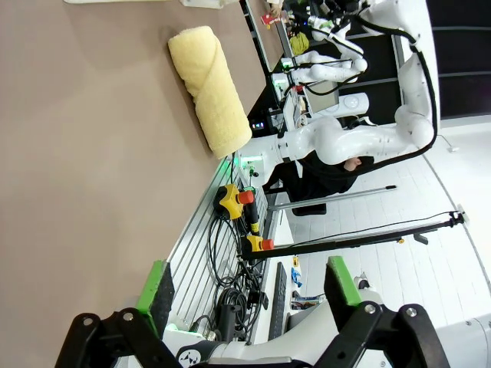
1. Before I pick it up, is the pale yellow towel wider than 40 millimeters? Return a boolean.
True
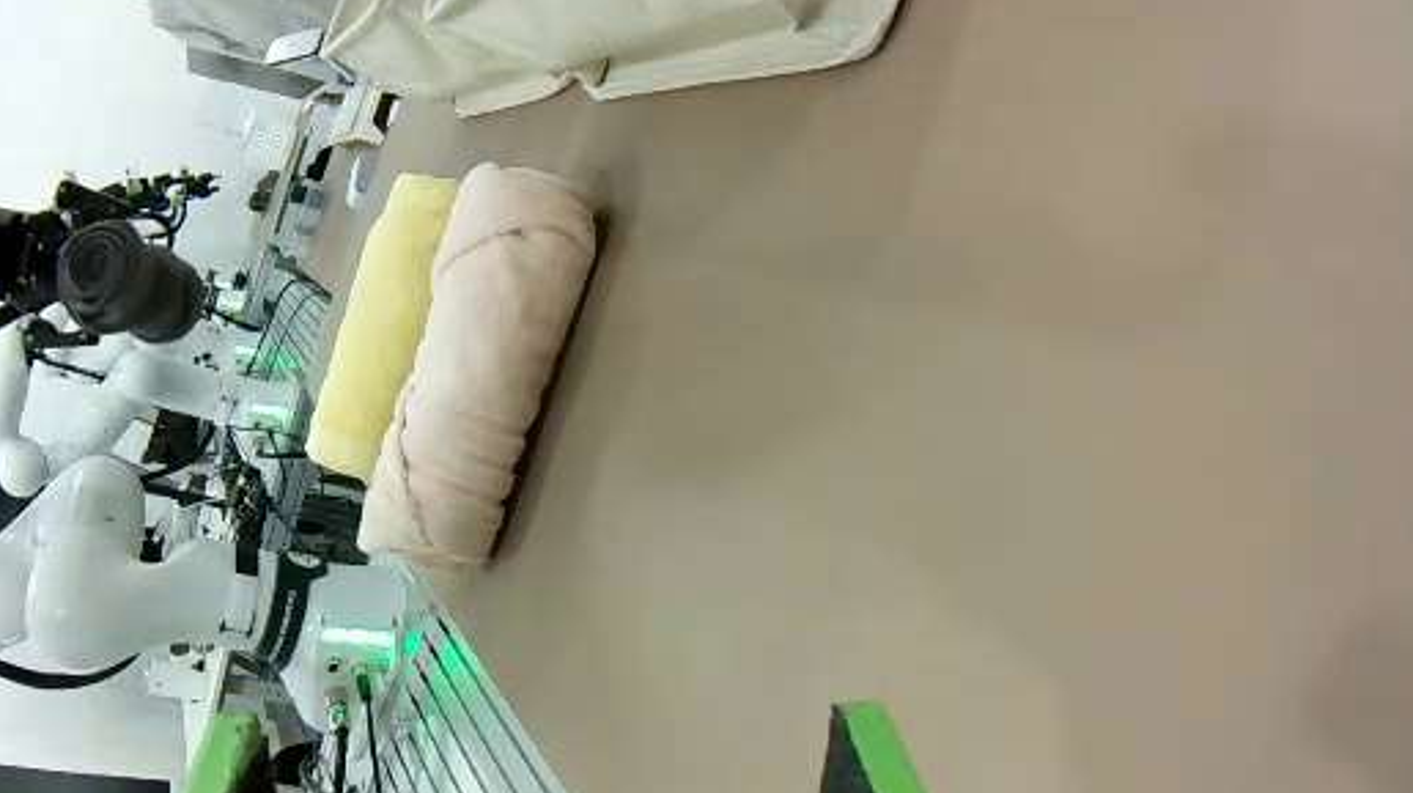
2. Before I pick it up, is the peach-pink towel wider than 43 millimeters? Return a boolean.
True
